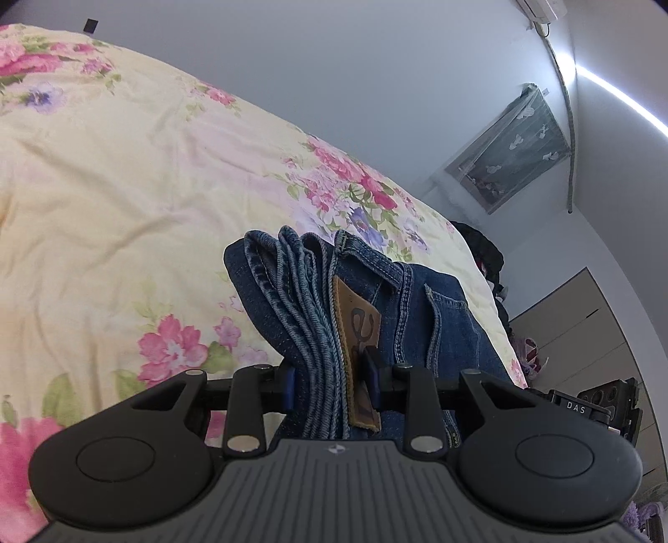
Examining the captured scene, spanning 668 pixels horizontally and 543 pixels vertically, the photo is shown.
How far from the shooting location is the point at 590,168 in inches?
78.75

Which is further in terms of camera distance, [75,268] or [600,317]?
[600,317]

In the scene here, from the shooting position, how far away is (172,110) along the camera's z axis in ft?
1.399

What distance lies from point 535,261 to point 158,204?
3.418 m

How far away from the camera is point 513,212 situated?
263.5 cm

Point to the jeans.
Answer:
(376,293)

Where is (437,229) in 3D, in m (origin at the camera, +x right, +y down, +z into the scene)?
(0.310, -0.150, 0.907)

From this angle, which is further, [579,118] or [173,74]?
[579,118]

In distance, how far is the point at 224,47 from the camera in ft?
4.046

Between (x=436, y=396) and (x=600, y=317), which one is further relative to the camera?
(x=600, y=317)

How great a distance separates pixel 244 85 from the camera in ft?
4.694

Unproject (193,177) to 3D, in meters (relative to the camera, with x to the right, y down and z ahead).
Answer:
(-0.197, -0.140, 0.386)

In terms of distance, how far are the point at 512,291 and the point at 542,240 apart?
672 millimetres

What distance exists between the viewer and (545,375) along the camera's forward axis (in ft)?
7.656

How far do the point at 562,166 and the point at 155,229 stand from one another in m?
3.171

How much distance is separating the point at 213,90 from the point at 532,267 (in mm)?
3280

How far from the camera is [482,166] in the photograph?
2173 mm

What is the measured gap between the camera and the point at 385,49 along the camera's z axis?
4.574 feet
